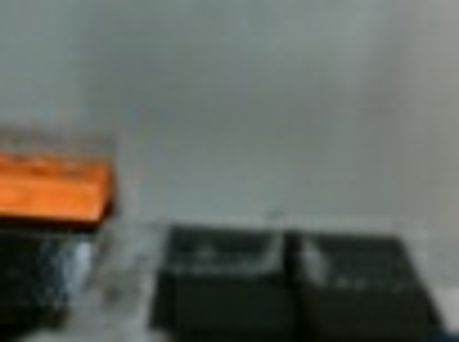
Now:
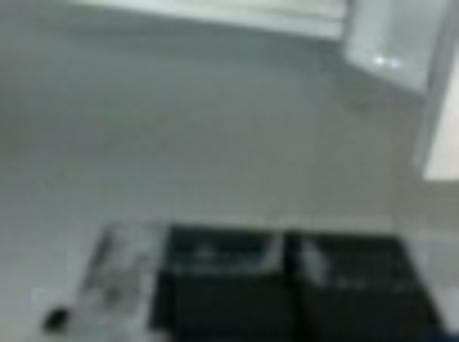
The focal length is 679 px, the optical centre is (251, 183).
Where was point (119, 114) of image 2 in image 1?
out of view
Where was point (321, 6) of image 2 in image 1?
out of view
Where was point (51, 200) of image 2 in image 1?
out of view
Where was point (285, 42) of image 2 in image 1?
out of view
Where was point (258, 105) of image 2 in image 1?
out of view
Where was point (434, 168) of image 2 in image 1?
out of view
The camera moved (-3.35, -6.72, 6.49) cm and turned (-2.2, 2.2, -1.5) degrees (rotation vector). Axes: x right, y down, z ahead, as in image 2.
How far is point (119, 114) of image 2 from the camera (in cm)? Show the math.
Match in image 1: out of view, so can't triangulate
Depth by eye: about 12.5 cm
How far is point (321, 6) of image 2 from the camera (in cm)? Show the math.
Match in image 1: out of view, so can't triangulate
Depth by eye: about 10.4 cm
